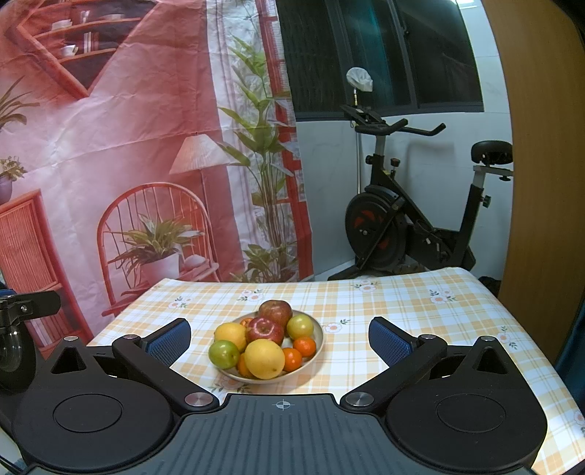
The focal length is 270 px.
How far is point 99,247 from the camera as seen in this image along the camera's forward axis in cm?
70.1

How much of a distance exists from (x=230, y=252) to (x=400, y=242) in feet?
2.968

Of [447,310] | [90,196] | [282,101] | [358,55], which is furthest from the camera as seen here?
[358,55]

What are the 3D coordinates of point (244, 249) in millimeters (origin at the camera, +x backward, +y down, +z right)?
(-1083, -25, -141)

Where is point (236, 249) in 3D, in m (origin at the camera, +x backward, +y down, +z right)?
(-1.056, -0.024, -0.171)

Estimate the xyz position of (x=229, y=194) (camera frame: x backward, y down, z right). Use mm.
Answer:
(-987, -228, -189)

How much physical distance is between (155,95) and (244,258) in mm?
706

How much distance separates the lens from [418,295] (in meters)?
0.541

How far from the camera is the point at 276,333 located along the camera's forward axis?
424mm

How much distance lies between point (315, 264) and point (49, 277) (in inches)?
59.86

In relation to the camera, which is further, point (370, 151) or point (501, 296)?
point (370, 151)

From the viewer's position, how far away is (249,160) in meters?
1.013

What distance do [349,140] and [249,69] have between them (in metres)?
0.975

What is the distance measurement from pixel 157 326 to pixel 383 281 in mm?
550

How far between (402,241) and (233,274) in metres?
0.903

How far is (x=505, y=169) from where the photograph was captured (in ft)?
2.516

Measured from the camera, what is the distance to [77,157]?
0.595m

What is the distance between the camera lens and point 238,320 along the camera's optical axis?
0.521 metres

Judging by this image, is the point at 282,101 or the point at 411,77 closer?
the point at 282,101

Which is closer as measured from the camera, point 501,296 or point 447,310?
point 447,310

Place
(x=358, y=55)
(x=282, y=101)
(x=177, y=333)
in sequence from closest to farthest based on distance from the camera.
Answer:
(x=177, y=333) < (x=282, y=101) < (x=358, y=55)

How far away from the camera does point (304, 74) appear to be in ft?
5.129

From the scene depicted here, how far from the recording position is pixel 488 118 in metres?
0.910
